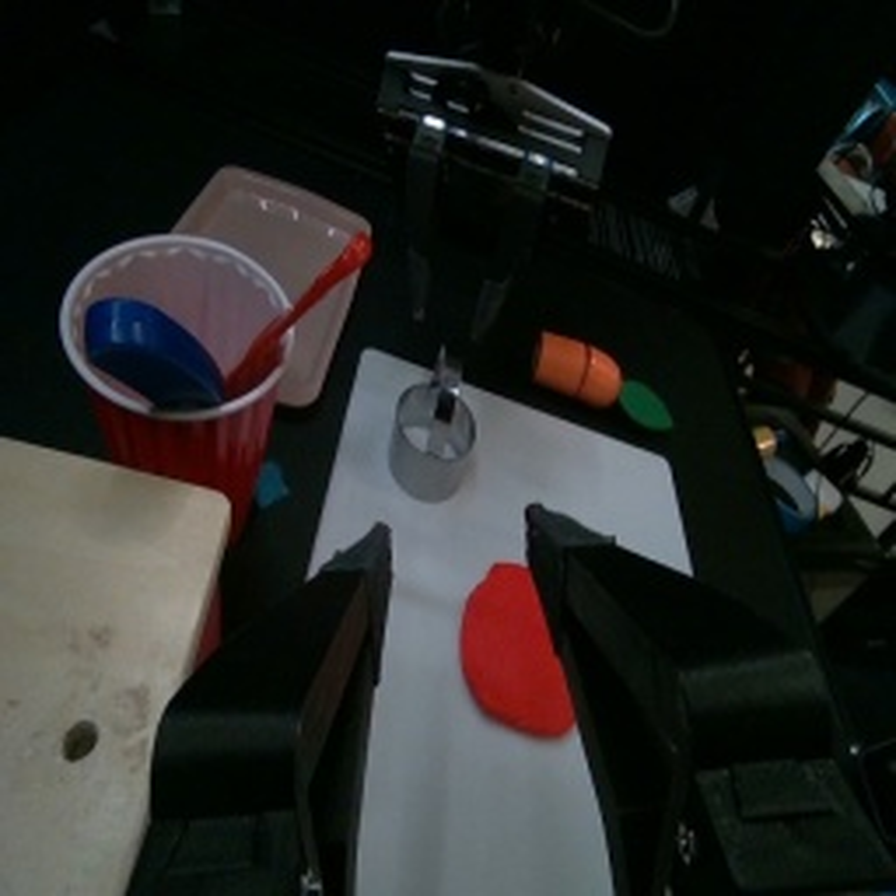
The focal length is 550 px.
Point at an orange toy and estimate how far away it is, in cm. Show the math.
Location: (579, 362)
Edges: (536, 354), (621, 388)
Apparent size = sqrt((621 - 536)^2 + (388 - 354)^2) = 92 px
True size ≈ 7.4 cm
Distance from the camera = focal length * true size / apparent size = 550 * 7.4 / 92 = 44.2 cm
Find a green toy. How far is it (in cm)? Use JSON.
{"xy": [649, 407], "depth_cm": 47.9}
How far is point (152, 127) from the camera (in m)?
0.512
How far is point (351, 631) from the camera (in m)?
0.100
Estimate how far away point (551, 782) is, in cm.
28.7
